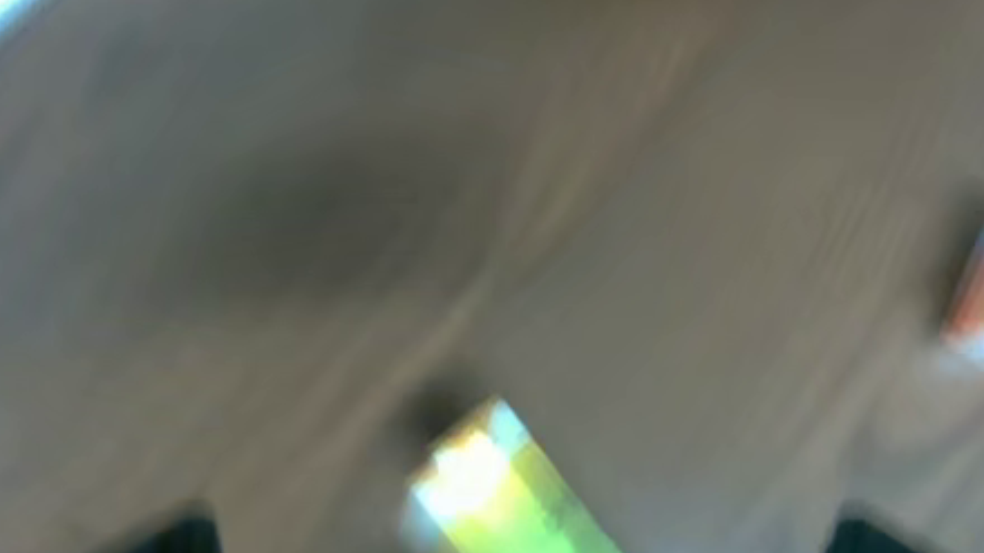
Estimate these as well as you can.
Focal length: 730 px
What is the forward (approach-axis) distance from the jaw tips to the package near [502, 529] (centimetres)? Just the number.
15.1
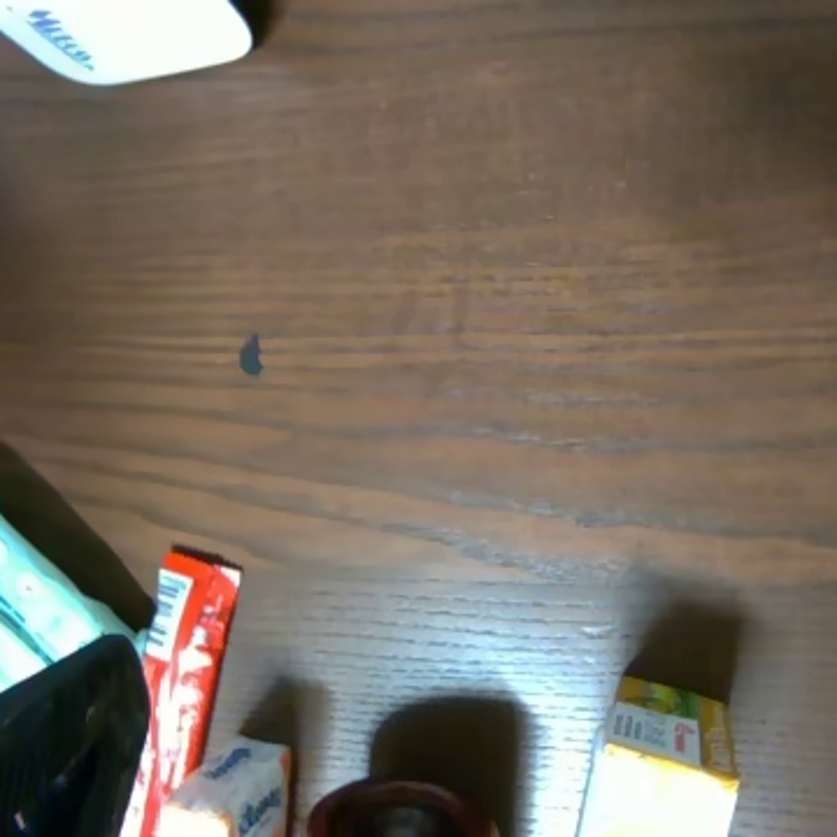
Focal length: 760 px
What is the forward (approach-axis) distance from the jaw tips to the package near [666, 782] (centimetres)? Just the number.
7.6
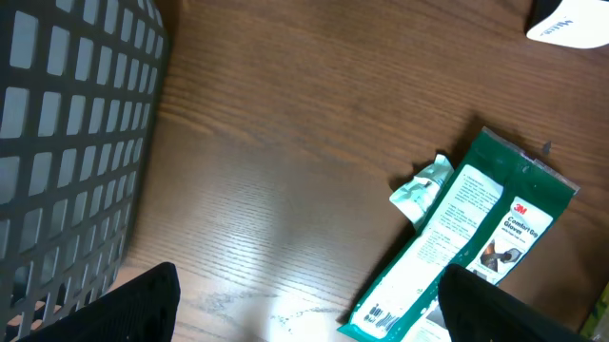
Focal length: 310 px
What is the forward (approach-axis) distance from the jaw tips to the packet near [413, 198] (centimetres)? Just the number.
23.6
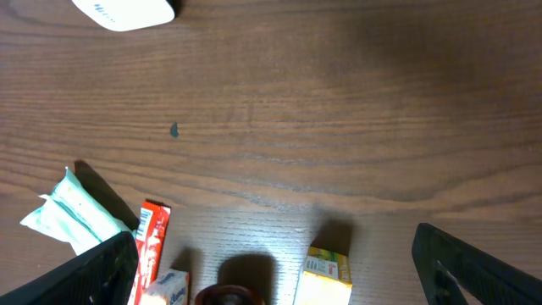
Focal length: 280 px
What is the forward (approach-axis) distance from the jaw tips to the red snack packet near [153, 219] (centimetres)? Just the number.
16.7
